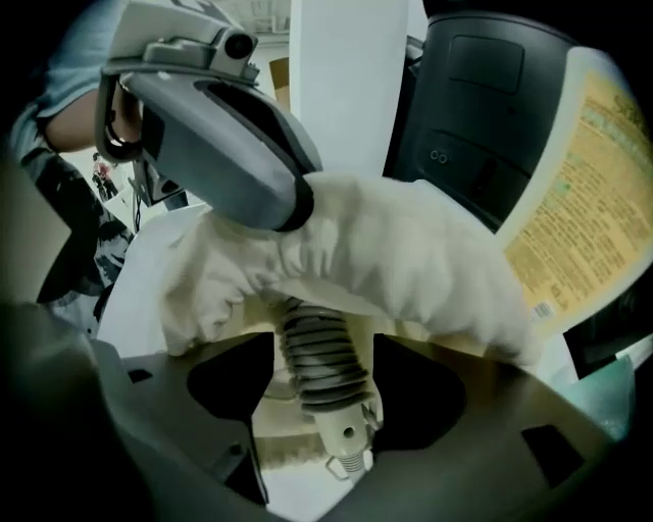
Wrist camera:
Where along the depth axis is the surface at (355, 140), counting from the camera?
32.5 centimeters.

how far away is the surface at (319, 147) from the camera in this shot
32.1 centimeters.

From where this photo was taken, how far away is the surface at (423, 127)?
27.9 centimeters.

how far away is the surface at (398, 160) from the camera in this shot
39.5 centimeters.

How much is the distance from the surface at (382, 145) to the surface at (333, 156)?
14.2 centimeters.

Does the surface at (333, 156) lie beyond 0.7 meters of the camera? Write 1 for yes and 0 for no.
0

